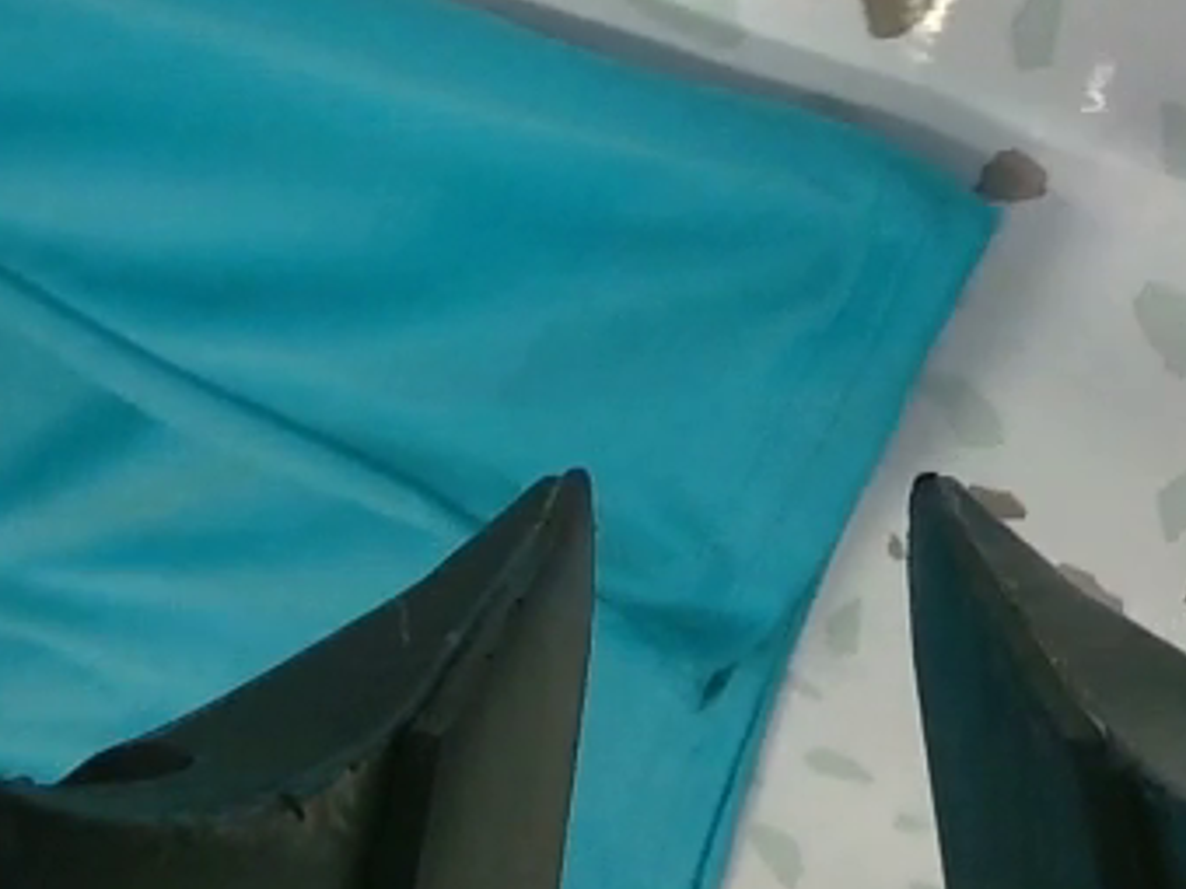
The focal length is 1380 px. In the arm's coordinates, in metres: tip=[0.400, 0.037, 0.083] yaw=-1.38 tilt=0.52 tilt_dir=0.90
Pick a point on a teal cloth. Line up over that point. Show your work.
Teal cloth: pixel (113, 267)
Where the gripper would land: (910, 257)
Gap right in the picture ≈ -0.163 m
Gap up in the picture ≈ -0.030 m
Picture right, in the arm's axes = (cos(yaw), sin(yaw)) = (cos(-1.38), sin(-1.38)) = (0.190, -0.982)
Picture up, in the arm's axes = (-sin(yaw), cos(yaw)) = (0.982, 0.190)
Move = gap right × picture right + gap up × picture up = -0.163 × (0.190, -0.982) + (-0.030) × (0.982, 0.190) = (-0.060, 0.154) m
Goal = tip + move = (0.400, 0.037) + (-0.060, 0.154) = (0.340, 0.191) m
Length of the move = √((-0.060)² + 0.154²) = 0.165 m
Lined up already (within 0.02 m)? 0.165 ≥ 0.02, so no
